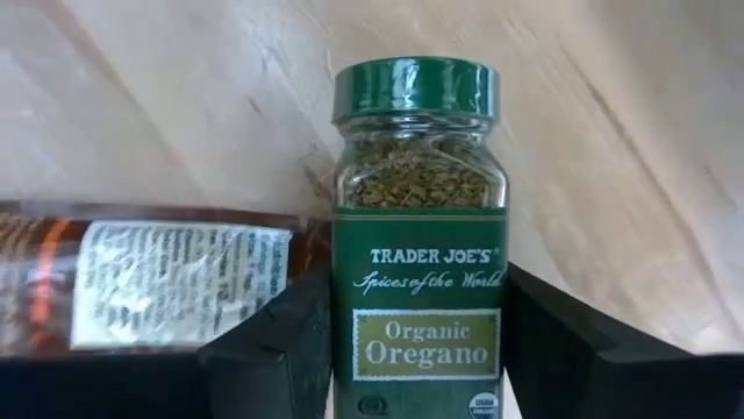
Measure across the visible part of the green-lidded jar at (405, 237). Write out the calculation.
True span ≈ 4.1 cm
Opposite edges: (331, 237), (507, 237)
Span in the image = 507 - 331 = 176 px
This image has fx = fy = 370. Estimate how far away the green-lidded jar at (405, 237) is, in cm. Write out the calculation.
Distance = focal length × true span / span in the image = 370 × 4.1 / 176 = 8.6 cm
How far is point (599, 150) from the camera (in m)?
0.130
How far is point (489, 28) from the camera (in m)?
0.126
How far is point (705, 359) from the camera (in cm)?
4.0
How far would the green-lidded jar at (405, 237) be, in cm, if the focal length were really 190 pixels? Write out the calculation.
Distance = focal length × true span / span in the image = 190 × 4.1 / 176 = 4.4 cm
